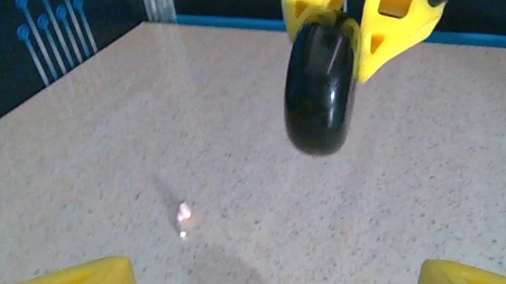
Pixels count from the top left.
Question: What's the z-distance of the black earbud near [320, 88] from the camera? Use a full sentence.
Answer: The camera sees the black earbud near [320, 88] at a depth of 12.7 cm.

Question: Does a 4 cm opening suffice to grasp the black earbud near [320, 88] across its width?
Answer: Yes.

